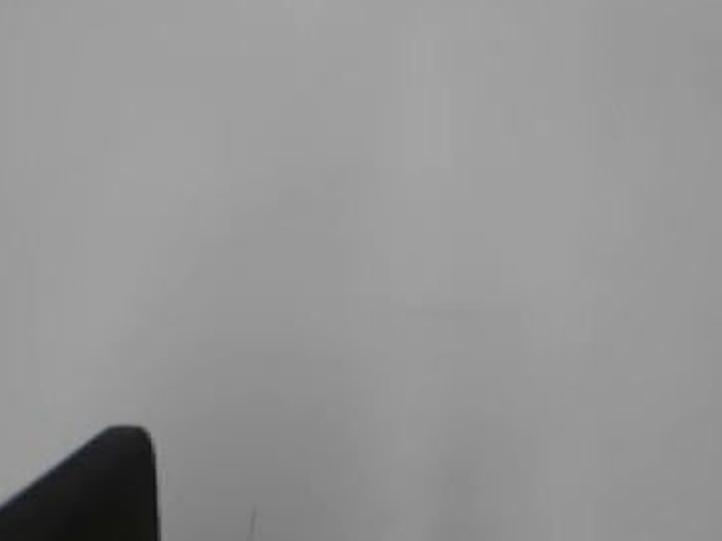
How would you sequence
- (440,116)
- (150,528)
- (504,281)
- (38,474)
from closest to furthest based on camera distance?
(150,528), (38,474), (504,281), (440,116)

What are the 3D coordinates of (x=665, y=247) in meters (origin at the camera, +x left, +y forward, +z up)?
(-0.136, 0.427, 0.010)

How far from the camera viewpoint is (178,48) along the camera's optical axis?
0.495 meters

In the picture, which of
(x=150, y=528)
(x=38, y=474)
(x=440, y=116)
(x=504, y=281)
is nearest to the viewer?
(x=150, y=528)

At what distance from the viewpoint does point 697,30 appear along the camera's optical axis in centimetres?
51.3

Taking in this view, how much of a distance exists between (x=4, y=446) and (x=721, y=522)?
10.19 inches

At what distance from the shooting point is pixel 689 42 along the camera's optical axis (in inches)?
19.98

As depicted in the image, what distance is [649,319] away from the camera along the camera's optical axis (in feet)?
1.325

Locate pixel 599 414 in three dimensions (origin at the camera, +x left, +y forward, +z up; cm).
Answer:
(-9.3, 37.8, -5.6)

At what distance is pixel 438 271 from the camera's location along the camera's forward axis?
1.370 ft

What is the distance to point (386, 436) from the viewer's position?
373 millimetres

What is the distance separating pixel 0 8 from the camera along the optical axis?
508 mm

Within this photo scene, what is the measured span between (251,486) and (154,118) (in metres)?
0.191

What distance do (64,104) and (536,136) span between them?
22.1 cm

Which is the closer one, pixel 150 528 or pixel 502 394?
pixel 150 528

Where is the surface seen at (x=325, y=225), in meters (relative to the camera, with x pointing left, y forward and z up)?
(0.016, 0.432, 0.020)

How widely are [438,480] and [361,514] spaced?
30 millimetres

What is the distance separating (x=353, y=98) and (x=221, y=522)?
0.707 ft

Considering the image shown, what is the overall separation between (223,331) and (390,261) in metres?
0.075

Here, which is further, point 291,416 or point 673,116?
point 673,116

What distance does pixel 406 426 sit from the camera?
14.77 inches

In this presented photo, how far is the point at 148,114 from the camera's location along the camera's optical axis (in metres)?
0.469

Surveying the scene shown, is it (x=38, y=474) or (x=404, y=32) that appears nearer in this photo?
(x=38, y=474)
